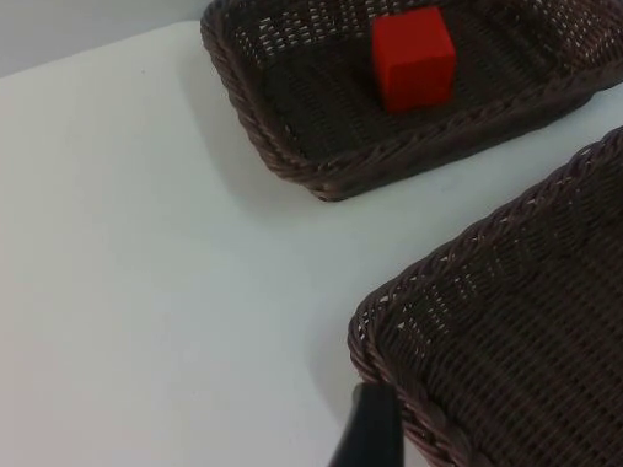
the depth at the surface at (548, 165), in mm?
Estimated at 553 mm.
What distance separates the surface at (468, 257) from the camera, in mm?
That's 446 mm.
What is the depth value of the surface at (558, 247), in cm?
49.1 cm or so.
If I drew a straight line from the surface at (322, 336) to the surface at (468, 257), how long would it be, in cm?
Estimated: 10.9 cm.
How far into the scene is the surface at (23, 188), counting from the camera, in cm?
Approximately 56.6 cm.
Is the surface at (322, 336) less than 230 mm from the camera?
nope
